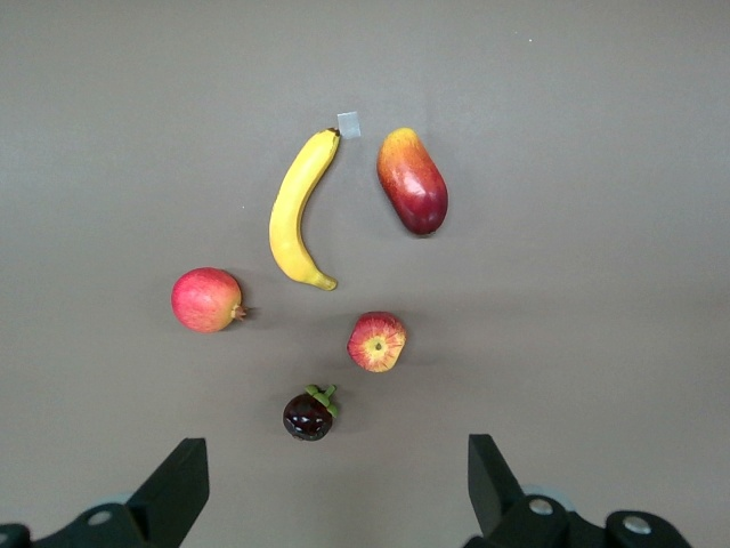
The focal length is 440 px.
1. What's the physical length of the fruit group seen at (408, 176)? (in cm)
11.7
2. Looking at the picture, what's the actual width of the pinkish-red round fruit seen at (207, 299)? (in cm)
7.9
3. width of the fruit group seen at (408, 176)? (in cm)
6.1
4. Give me the depth of the fruit group seen at (408, 176). (in cm)
47.8
